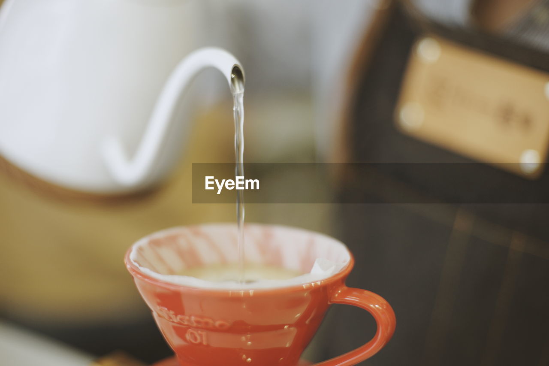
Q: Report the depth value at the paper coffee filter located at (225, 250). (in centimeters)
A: 31.0 cm
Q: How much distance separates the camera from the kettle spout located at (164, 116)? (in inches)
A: 13.9 in
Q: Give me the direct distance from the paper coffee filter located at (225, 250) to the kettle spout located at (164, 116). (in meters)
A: 0.082 m
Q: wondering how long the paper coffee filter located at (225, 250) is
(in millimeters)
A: 92 mm
